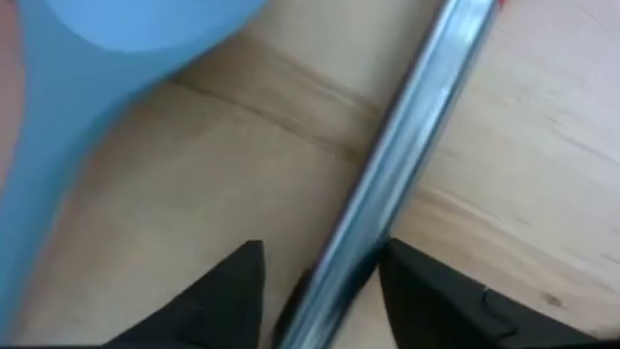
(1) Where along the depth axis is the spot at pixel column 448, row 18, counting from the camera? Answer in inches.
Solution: 3.6 in
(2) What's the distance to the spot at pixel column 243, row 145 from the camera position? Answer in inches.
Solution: 3.8 in
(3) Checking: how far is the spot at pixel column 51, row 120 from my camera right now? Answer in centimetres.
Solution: 7.3 cm
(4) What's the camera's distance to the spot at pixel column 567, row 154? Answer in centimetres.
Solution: 11.3 cm
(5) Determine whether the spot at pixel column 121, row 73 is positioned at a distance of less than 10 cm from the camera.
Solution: Yes
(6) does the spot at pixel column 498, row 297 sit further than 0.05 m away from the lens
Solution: Yes
